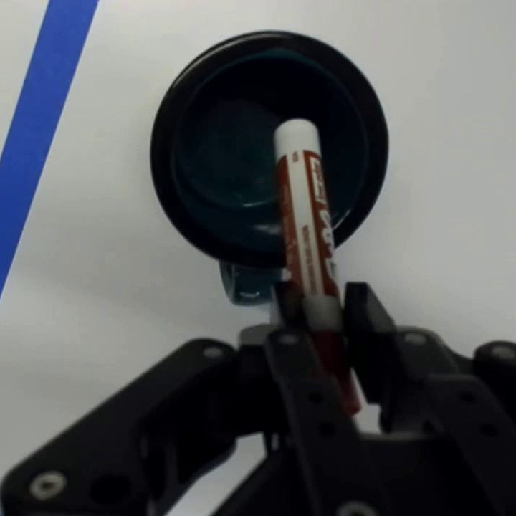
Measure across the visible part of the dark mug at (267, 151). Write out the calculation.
Actual span ≈ 10.1 cm
Edge pixels: (172, 224), (364, 77)
Apparent span = sqrt((364 - 172)^2 + (224 - 77)^2) = 242 px
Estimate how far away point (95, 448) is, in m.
0.09
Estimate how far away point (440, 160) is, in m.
0.32
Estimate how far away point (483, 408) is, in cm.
9.4
